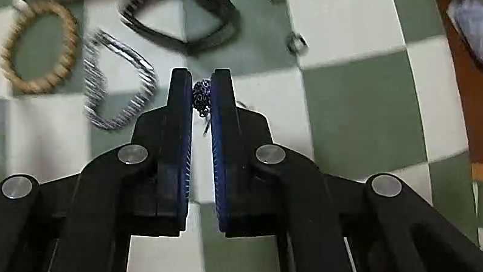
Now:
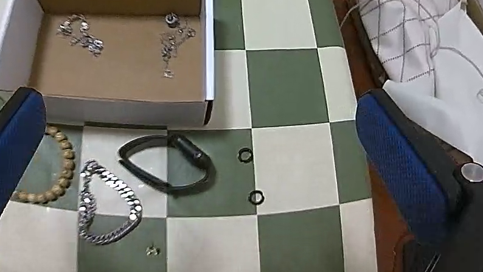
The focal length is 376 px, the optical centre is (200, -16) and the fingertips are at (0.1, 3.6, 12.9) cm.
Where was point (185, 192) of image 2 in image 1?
[204, 47]
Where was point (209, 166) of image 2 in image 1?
[225, 5]
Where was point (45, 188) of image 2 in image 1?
[47, 71]
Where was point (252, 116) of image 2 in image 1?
out of view
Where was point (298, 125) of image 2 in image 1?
out of view
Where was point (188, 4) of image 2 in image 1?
out of view
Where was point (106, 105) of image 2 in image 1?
out of view
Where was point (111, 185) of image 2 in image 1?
[120, 55]
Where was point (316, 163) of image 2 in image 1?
out of view
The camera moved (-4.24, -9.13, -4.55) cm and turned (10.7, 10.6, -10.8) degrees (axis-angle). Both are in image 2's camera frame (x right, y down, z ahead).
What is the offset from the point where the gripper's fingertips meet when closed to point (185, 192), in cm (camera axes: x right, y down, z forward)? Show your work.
In image 1: (204, 47)
Lens distortion: too large to triangulate
Estimated depth ≈ 28.6 cm
Right of the camera ≈ -1.3 cm
Down from the camera ≈ 17.9 cm
Offset = (right, down, depth) − fingertips = (-1.3, 17.9, 28.6) − (0.1, 3.6, 12.9) = (-1.4, 14.3, 15.7) cm
Between the fingers? no
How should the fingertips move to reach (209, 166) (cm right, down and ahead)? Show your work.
In image 1: (225, 5)
Lens distortion: too large to triangulate
Estimated depth ≈ 29.2 cm
Right of the camera ≈ 0.8 cm
Down from the camera ≈ 15.4 cm
Offset = (right, down, depth) − fingertips = (0.8, 15.4, 29.2) − (0.1, 3.6, 12.9) = (0.7, 11.8, 16.3) cm
Between the fingers? no
